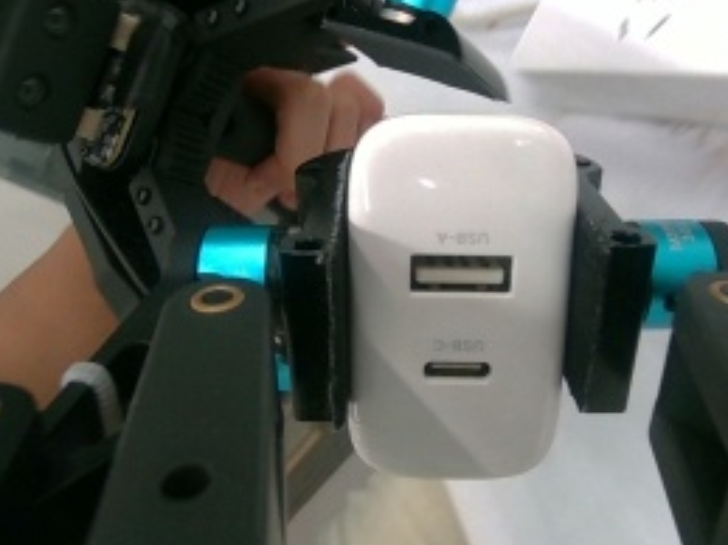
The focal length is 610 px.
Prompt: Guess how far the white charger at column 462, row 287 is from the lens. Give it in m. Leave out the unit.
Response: 0.095

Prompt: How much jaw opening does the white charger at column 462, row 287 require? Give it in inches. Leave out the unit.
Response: 1.3

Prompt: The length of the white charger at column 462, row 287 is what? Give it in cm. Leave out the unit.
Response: 5.9

